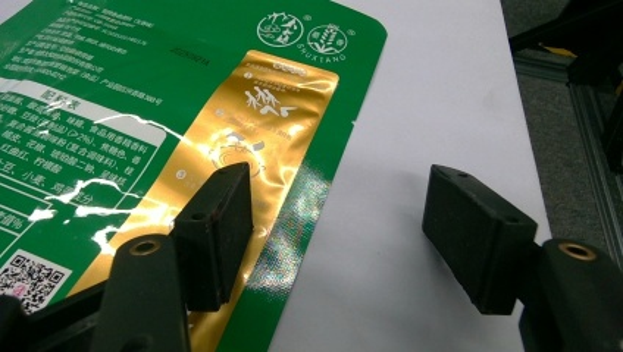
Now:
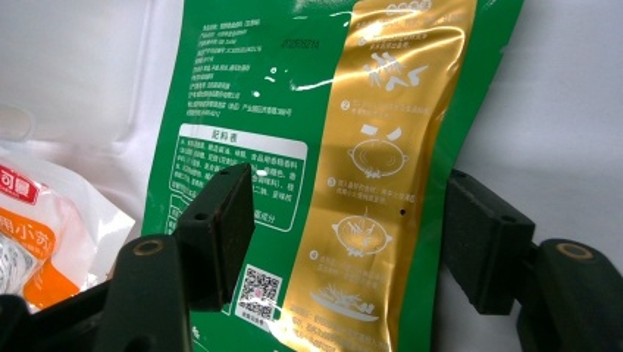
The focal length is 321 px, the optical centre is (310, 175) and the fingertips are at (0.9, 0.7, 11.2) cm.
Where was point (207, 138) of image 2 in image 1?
[32, 96]
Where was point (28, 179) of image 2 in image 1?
out of view
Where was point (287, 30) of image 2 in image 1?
[181, 42]
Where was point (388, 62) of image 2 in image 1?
[267, 96]
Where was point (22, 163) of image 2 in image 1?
out of view
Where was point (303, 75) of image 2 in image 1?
[185, 78]
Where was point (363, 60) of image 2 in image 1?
[246, 87]
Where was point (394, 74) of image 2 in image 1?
[269, 104]
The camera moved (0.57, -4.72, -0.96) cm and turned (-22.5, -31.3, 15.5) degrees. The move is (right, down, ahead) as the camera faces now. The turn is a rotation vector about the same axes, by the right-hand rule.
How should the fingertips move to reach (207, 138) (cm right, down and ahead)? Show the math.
In image 1: (32, 96)
Lens distortion: small
Without the rotation = (32, 96) rotated by (22.5, 31.3, -15.5) degrees = (216, 34)
Disparity in y = 34 - 138 = -104 px
Pixels from centre = 34 - 175 = -141 px
Depth = (focal length · move down - pixels from centre · move ahead) / disparity = (321 · (-4.72) - (-141) · (-0.96)) / (-104) = (-1515.12 - 135.36) / (-104) = -1650.48 / (-104) = 15.9 cm
Right of the camera = (x - centre x) · depth / focal length = (207 - 310) · 15.9 / 321 = -5.1 cm
Down from the camera = (y - centre y) · depth / focal length = (138 - 175) · 15.9 / 321 = -1.8 cm
Offset = (right, down, depth) - fingertips = (-5.1, -1.8, 15.9) - (0.9, 0.7, 11.2) = (-6.0, -2.5, 4.7) cm
Is that point where the fingertips would close? no
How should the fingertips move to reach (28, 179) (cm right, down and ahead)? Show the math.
In image 1: out of view, so can't triangulate
Depth ≈ 21.2 cm
Right of the camera ≈ -18.9 cm
Down from the camera ≈ 0.3 cm
Offset = (right, down, depth) - fingertips = (-18.9, 0.3, 21.2) - (0.9, 0.7, 11.2) = (-19.8, -0.4, 10.0) cm
Is that point where the fingertips would close? no
